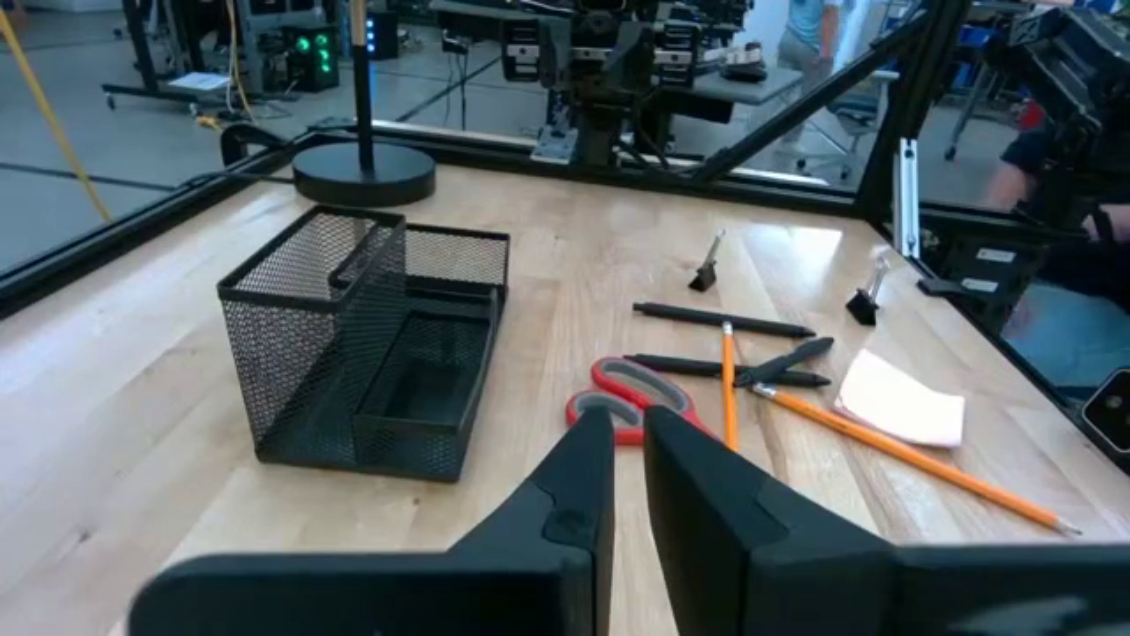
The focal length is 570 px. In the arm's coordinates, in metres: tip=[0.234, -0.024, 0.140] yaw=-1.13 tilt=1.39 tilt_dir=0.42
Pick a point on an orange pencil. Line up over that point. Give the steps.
Orange pencil: at (873, 439)
Spot straight below the gripper: below the image
Gap right in the image ≈ 0.193 m
Gap up in the image ≈ 0.177 m
Image right, in the arm's axes = (cos(yaw), sin(yaw)) = (cos(-1.13), sin(-1.13)) = (0.427, -0.904)
Image up, in the arm's axes = (-sin(yaw), cos(yaw)) = (0.904, 0.427)
Move = gap right × image right + gap up × image up = 0.193 × (0.427, -0.904) + 0.177 × (0.904, 0.427) = (0.242, -0.099) m
Target = tip + move = (0.234, -0.024) + (0.242, -0.099) = (0.476, -0.123) m
Length of the move = √(0.242² + (-0.099)²) = 0.261 m
Lined up to begin with (within 0.02 m)? 0.261 ≥ 0.02, so no
